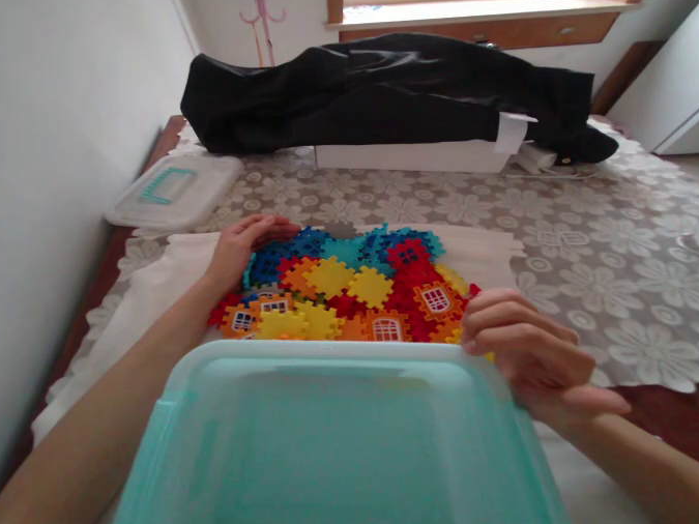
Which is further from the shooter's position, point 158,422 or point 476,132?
point 476,132

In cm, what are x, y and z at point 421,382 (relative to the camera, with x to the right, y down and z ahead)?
(6.9, 15.5, 37.3)

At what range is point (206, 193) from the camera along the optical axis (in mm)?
555

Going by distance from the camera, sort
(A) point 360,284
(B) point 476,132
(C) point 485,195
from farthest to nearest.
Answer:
(C) point 485,195 → (B) point 476,132 → (A) point 360,284

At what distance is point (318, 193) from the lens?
563mm

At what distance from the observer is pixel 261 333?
1.205 ft

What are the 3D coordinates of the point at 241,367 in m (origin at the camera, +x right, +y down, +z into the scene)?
(-0.093, 0.116, 0.300)

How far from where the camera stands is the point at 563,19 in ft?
4.857

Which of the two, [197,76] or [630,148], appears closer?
[197,76]

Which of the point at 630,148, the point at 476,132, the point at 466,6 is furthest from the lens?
the point at 466,6

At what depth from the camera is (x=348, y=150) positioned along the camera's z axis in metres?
0.611

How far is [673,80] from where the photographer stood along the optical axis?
5.767 ft

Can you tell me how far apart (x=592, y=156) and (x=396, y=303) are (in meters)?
0.515

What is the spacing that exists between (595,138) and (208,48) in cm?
149.2

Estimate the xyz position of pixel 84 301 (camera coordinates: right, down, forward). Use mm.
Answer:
(-364, 71, 442)

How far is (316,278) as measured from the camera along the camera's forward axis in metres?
0.391

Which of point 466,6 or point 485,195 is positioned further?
point 466,6

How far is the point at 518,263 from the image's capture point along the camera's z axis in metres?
0.481

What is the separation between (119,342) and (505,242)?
1.717 feet

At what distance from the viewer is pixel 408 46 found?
1.554 ft

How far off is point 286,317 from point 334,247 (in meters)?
0.125

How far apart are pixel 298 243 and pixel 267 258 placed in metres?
0.048

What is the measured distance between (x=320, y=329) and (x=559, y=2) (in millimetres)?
2439
